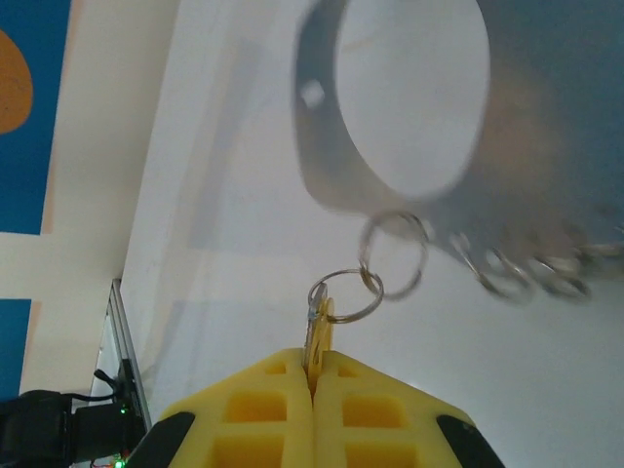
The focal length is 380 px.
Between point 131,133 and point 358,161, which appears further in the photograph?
point 131,133

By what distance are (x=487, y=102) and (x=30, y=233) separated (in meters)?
0.715

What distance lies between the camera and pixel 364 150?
0.641 feet

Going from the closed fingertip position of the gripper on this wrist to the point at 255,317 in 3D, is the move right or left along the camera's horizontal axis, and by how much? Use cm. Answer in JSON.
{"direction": "left", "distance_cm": 3.9}

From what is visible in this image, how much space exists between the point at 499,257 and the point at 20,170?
690mm

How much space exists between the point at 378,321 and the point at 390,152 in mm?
78

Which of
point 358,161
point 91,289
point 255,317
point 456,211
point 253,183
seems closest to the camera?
point 456,211

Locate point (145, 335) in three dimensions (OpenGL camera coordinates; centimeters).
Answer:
(-21.9, -13.6, -50.8)

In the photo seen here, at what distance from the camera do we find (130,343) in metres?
0.585

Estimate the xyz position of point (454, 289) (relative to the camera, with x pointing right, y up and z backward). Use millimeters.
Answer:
(55, -21, -145)

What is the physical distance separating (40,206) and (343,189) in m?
0.614

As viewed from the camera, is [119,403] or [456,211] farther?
[119,403]

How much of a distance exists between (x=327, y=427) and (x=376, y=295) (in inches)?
4.76

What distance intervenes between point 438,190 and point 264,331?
15.3 centimetres

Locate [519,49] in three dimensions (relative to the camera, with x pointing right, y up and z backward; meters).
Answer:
(0.074, 0.065, -0.134)

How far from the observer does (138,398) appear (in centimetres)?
48.7

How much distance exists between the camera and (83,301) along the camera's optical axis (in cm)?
71.4

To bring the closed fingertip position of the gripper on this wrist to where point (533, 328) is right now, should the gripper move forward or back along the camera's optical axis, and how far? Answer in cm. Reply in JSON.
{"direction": "forward", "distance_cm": 2.7}

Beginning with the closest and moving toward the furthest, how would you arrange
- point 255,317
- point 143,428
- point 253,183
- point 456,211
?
1. point 456,211
2. point 255,317
3. point 253,183
4. point 143,428

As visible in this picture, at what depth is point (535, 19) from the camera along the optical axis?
0.429 feet

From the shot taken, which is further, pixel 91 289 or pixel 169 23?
pixel 91 289

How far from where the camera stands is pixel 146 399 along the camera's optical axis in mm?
472

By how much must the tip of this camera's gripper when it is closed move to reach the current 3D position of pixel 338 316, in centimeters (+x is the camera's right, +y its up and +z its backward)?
(1.3, -0.8, -10.2)

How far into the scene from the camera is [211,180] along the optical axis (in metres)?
0.368

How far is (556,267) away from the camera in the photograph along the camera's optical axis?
0.117 m

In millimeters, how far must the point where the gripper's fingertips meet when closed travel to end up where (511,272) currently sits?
78

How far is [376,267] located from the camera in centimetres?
17.9
